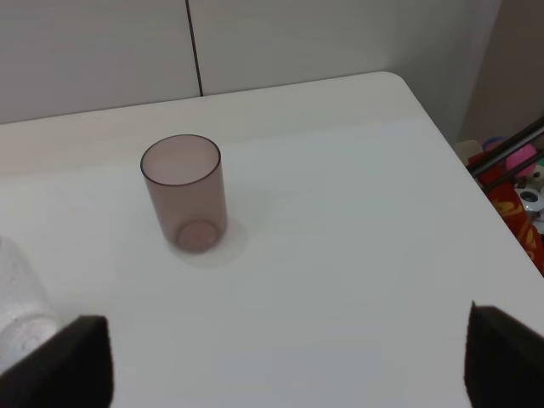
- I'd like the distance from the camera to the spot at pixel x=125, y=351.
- 17 in
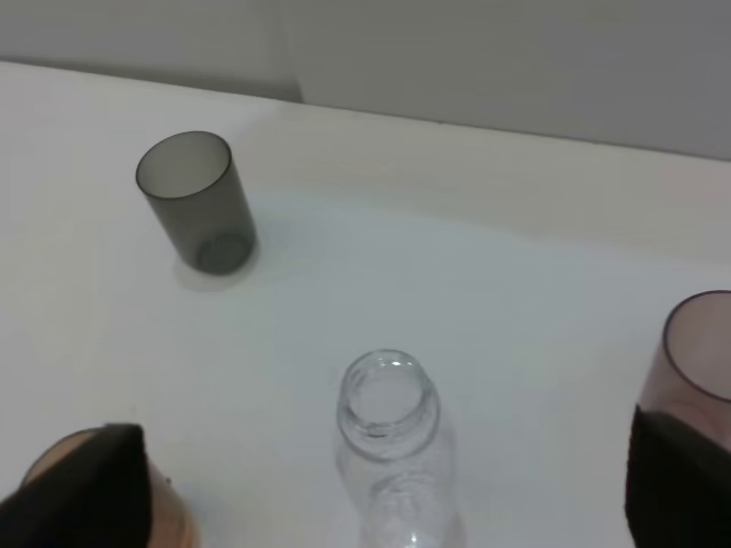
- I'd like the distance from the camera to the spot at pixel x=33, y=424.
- 19 in
